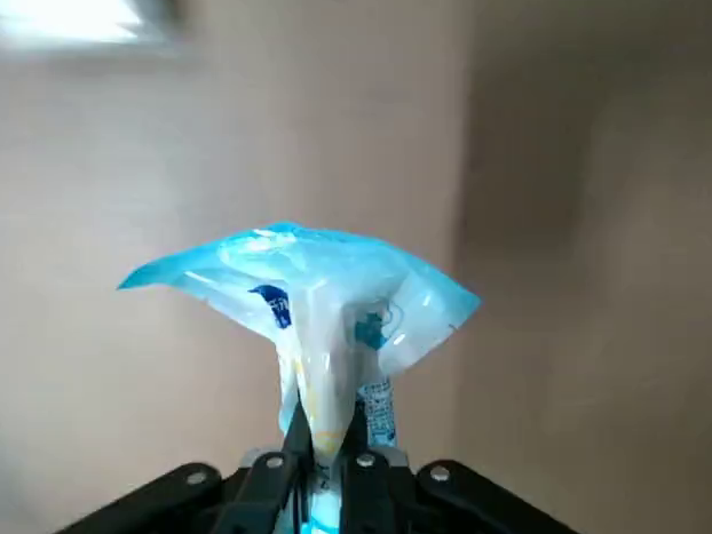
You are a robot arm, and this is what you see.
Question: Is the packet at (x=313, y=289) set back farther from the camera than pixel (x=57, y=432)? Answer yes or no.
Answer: No.

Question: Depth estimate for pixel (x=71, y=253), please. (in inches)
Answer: Approximately 10.8 in.

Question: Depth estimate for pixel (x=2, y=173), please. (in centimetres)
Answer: Its depth is about 25.1 cm.

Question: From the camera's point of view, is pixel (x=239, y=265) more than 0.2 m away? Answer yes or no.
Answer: No.

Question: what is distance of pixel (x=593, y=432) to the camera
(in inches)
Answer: Maybe 12.1 in.

